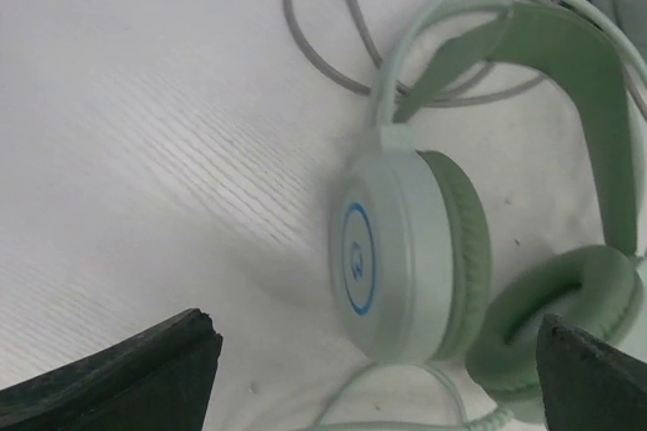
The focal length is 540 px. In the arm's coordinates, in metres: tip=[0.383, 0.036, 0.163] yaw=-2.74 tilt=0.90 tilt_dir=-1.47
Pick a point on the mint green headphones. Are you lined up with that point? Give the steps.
Mint green headphones: pixel (410, 227)
Spot straight below the gripper: (286, 281)
Offset right in the image ≈ 0.033 m
Offset up in the image ≈ 0.027 m
Image right, in the arm's axes = (cos(yaw), sin(yaw)) = (cos(-2.74), sin(-2.74)) = (-0.920, -0.391)
Image up, in the arm's axes = (-sin(yaw), cos(yaw)) = (0.391, -0.920)
Move = offset right × image right + offset up × image up = 0.033 × (-0.920, -0.391) + 0.027 × (0.391, -0.920) = (-0.020, -0.038) m
Goal = tip + move = (0.383, 0.036) + (-0.020, -0.038) = (0.363, -0.002) m
Length of the move = √((-0.020)² + (-0.038)²) = 0.043 m
Lined up (within 0.02 m)? 0.043 ≥ 0.02, so no
